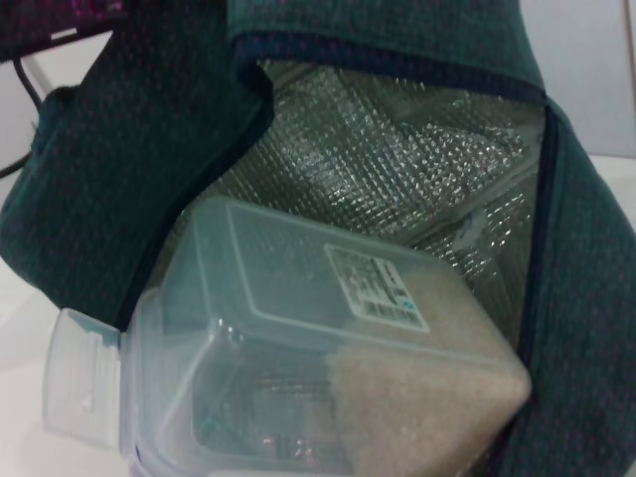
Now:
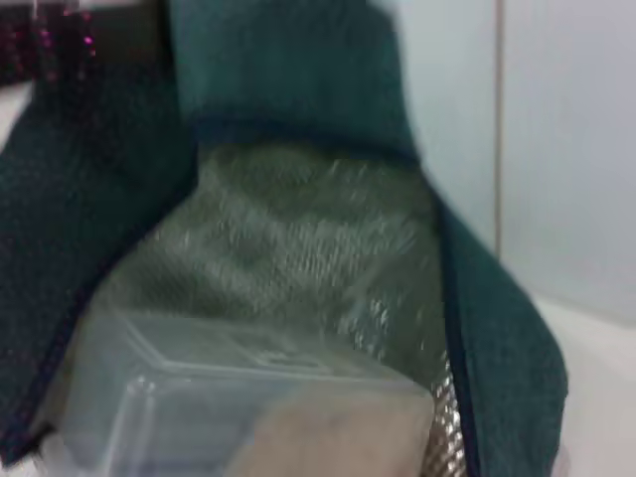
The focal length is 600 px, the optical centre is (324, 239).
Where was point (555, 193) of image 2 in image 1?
out of view
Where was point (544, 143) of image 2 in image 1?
out of view
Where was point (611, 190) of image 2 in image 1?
out of view
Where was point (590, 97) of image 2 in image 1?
out of view
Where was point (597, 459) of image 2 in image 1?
out of view
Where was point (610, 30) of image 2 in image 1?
out of view
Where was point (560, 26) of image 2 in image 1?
out of view
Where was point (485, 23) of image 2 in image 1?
out of view
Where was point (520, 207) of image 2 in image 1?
out of view
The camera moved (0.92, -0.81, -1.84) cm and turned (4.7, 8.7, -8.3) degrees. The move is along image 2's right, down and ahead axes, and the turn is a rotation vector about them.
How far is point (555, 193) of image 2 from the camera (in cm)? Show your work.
Same point in image 1: out of view, so can't triangulate
Depth by eye ≈ 32.4 cm
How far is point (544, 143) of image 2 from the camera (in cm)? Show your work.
Same point in image 1: out of view, so can't triangulate
Depth by eye ≈ 31.6 cm
